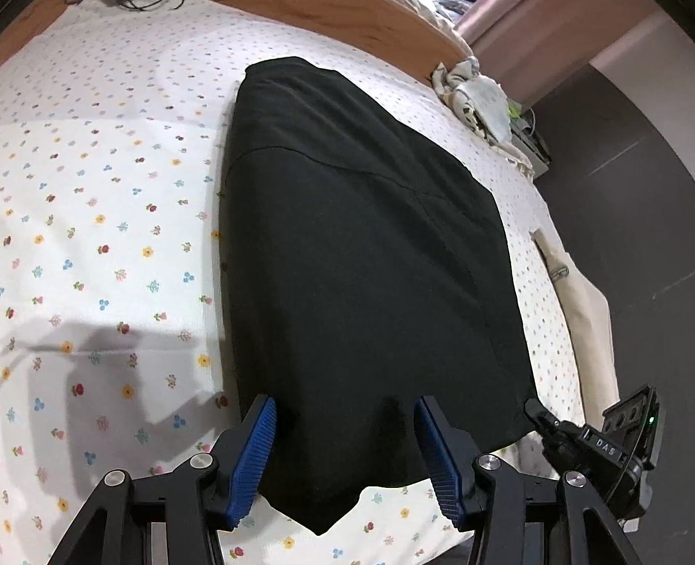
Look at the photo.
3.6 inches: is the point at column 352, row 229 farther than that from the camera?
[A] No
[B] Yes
B
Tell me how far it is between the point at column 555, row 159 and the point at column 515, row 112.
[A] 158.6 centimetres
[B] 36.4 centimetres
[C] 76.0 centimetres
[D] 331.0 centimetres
B
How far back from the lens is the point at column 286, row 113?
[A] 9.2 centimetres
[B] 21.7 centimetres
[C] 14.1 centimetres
B
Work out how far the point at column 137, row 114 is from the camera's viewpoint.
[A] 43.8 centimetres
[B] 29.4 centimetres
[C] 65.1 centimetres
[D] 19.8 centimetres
D
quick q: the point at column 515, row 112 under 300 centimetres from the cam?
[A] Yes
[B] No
A
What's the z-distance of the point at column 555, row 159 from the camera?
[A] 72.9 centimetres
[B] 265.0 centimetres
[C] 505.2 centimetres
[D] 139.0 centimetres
D
